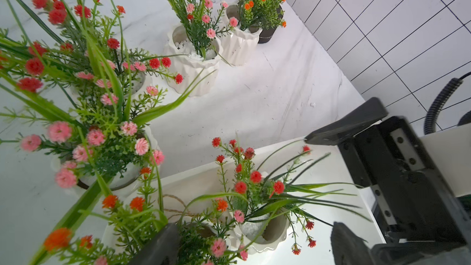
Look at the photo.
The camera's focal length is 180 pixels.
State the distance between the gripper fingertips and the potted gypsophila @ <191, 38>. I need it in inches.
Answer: 10.0 in
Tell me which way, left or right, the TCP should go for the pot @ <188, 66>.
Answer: left
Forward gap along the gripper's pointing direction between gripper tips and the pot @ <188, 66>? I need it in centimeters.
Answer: 22.2 cm
